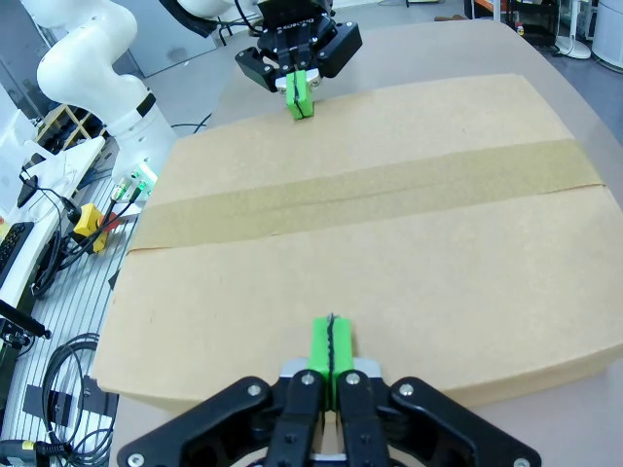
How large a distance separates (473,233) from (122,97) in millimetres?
606

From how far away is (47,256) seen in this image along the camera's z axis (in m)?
0.651

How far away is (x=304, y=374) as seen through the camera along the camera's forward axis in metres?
0.108

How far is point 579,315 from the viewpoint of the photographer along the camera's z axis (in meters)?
0.121

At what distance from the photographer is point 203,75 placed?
280.9cm

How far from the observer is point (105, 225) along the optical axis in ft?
2.051

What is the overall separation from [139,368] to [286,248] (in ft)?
0.355

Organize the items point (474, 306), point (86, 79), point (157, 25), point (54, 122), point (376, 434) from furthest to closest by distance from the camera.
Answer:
point (157, 25)
point (54, 122)
point (86, 79)
point (474, 306)
point (376, 434)

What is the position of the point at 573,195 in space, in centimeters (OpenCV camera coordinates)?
(15.1, -2.7, 15.5)

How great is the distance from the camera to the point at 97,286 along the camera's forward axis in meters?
0.607

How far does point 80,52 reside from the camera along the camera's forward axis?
422 millimetres

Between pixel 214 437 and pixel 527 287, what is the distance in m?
0.141

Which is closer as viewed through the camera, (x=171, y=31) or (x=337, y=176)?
(x=337, y=176)

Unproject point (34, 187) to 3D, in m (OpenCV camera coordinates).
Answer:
(-0.766, -0.162, 0.794)

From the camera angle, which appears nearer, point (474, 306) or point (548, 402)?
point (474, 306)

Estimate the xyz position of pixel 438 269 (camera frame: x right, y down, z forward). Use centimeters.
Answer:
(6.4, 1.2, 15.9)

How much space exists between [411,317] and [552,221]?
0.307ft

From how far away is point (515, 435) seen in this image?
0.607 feet

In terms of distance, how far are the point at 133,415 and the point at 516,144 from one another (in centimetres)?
38.2

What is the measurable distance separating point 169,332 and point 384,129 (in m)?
0.187

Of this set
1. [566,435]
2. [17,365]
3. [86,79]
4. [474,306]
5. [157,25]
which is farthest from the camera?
[157,25]

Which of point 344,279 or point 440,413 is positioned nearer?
point 440,413

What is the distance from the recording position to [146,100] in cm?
57.8
